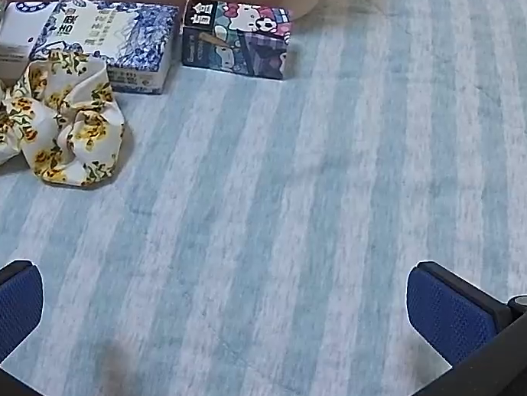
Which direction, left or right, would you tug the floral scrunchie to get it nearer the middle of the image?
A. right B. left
A. right
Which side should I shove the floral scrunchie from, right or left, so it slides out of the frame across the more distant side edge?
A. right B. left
B. left
